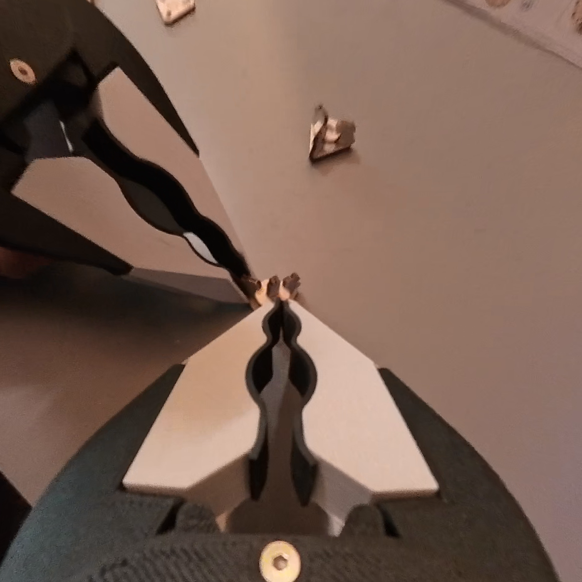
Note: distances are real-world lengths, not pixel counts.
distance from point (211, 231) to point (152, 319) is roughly 57 millimeters
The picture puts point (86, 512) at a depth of 54 millimeters.
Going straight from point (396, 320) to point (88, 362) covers 161 millimeters.
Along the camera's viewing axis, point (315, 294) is 187 millimeters out.
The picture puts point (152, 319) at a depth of 173 millimeters.
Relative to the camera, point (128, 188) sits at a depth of 159 millimeters.
